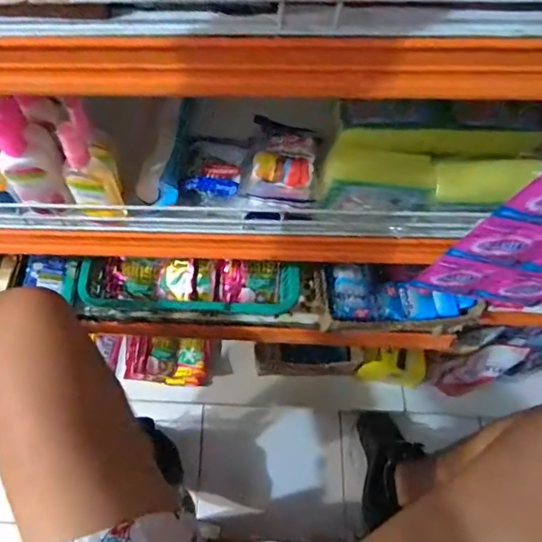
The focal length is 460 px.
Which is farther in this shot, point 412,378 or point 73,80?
point 412,378

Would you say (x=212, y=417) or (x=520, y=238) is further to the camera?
(x=212, y=417)

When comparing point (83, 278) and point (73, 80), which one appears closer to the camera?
point (73, 80)

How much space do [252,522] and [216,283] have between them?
55.6 cm

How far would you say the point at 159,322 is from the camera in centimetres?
71.8

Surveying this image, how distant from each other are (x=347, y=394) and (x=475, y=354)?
10.12 inches

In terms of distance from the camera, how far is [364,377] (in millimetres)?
934

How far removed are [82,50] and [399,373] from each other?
80.4 cm

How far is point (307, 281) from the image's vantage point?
75.9 cm

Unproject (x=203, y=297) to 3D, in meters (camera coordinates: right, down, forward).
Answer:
(-0.107, 0.041, 0.690)

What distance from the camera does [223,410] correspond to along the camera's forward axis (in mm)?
999

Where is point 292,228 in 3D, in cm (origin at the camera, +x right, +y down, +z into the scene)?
(1.9, -4.4, 49.9)

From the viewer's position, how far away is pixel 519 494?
47.5 cm

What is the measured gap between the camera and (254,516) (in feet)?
3.113

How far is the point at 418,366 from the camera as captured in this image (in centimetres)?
90.8

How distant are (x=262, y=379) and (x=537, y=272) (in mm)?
569

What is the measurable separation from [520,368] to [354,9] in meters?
0.823

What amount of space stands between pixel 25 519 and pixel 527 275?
568 mm

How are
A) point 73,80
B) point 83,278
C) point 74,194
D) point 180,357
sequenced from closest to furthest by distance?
point 73,80 → point 74,194 → point 83,278 → point 180,357

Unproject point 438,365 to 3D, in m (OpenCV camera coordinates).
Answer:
(0.300, 0.177, 0.902)

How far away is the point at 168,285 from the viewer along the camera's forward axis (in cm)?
68.1

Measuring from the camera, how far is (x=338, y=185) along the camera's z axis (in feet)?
1.525

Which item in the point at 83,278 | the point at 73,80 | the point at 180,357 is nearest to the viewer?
the point at 73,80
